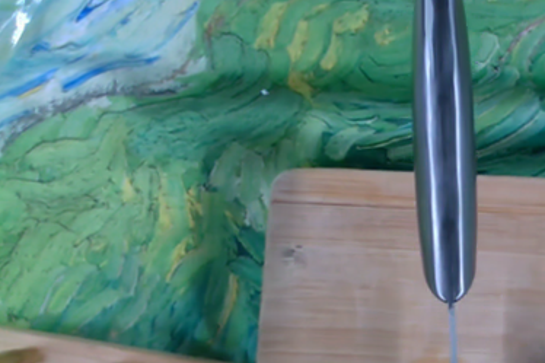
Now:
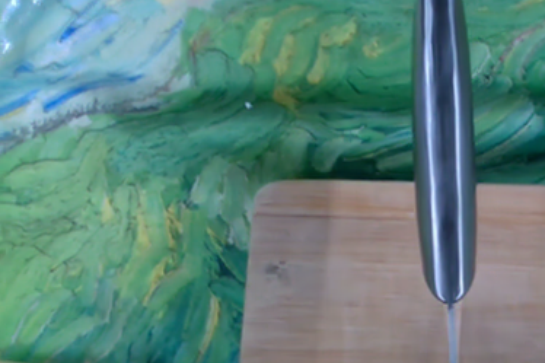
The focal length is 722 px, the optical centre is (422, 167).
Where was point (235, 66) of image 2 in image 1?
[250, 50]
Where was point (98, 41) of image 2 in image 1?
[114, 21]
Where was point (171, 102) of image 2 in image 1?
[188, 86]
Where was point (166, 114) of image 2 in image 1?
[185, 98]
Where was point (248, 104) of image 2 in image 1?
[264, 91]
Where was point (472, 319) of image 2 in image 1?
[477, 304]
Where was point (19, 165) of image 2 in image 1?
[40, 143]
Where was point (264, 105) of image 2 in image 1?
[280, 92]
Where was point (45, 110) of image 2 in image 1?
[64, 89]
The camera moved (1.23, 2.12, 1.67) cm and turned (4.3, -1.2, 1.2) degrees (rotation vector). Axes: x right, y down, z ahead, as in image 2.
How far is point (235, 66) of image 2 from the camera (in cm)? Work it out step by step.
In image 1: (250, 50)
Lens distortion: too large to triangulate
Depth ~ 37.0 cm
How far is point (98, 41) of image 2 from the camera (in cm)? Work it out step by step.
In image 1: (114, 21)
Lens distortion: too large to triangulate
Depth ~ 38.0 cm
